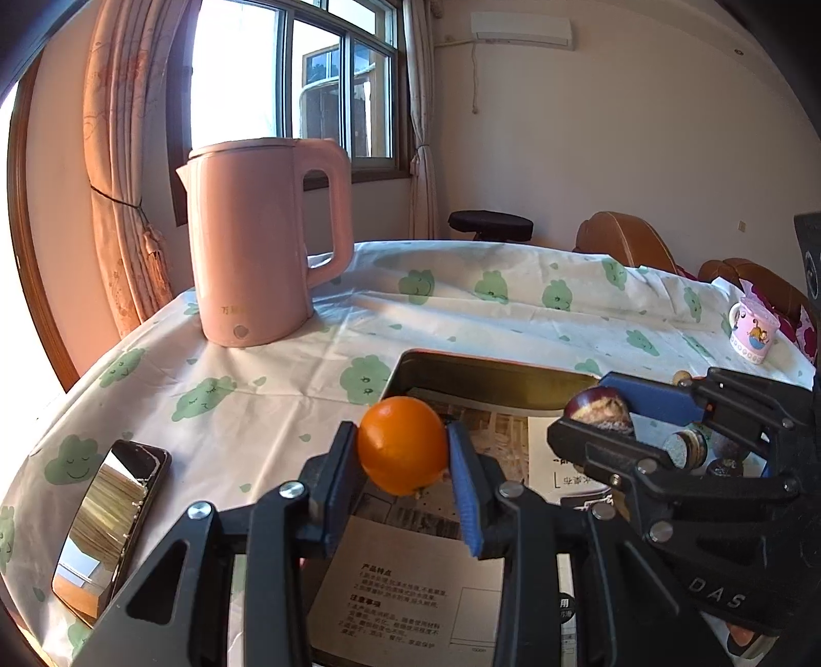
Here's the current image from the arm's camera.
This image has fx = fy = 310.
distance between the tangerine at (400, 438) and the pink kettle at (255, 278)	25 cm
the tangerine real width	3 cm
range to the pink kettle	28 cm
